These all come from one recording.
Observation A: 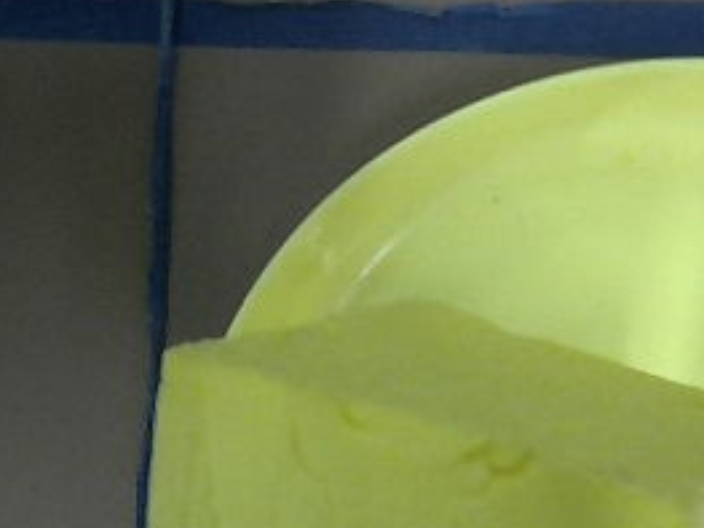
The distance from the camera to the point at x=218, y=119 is 255mm.
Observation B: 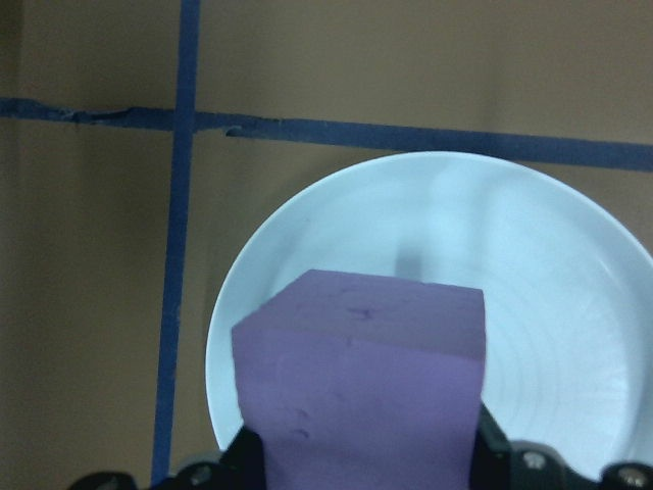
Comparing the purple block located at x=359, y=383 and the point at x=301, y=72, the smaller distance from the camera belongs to the purple block located at x=359, y=383.
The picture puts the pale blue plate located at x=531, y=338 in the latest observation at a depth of 189mm.
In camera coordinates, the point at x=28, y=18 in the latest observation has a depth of 234mm.
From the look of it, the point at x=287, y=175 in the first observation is 249mm from the camera.
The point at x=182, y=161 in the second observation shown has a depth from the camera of 221mm.
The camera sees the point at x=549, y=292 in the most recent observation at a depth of 185mm.
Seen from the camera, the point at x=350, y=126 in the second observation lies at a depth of 201mm.
